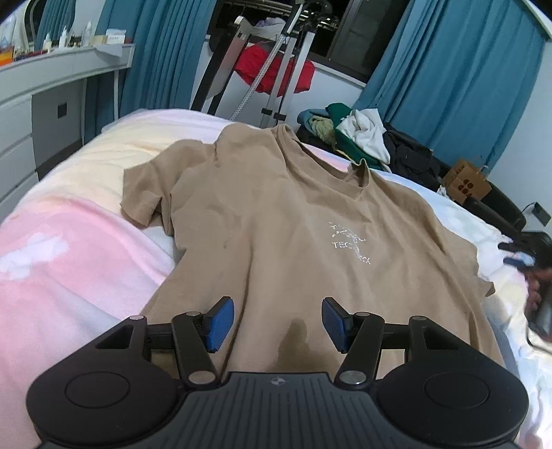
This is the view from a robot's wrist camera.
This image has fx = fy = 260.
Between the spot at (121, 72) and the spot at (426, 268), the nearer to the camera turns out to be the spot at (426, 268).
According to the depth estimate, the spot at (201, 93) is 87.4 centimetres from the camera.
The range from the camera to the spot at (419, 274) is 31.5 centimetres.
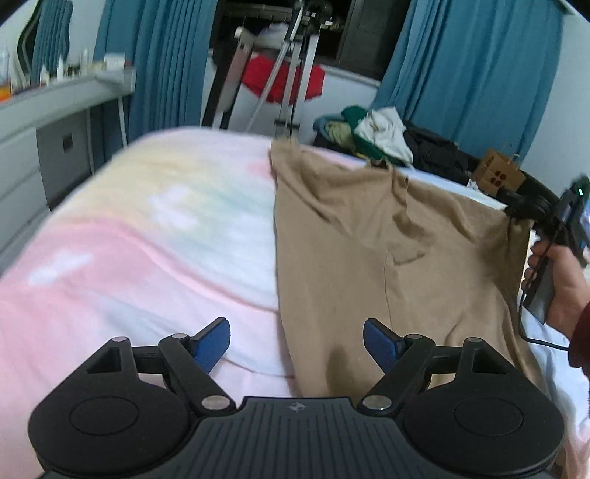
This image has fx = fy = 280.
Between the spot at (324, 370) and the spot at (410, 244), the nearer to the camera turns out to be the spot at (324, 370).
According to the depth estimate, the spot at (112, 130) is 150.3 centimetres from the camera.
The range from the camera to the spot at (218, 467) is 4.1 centimetres.
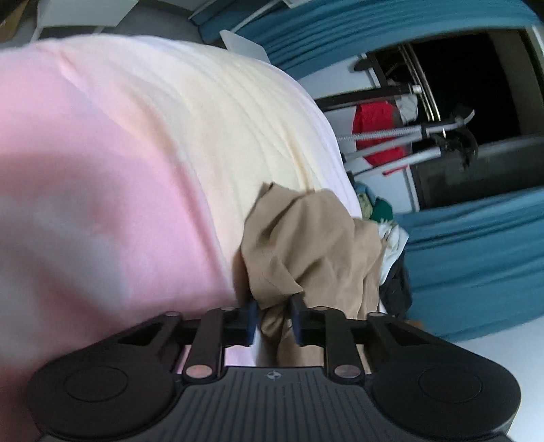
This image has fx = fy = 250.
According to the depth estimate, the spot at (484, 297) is 144.5 centimetres from the camera.
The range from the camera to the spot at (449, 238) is 146.8 centimetres.
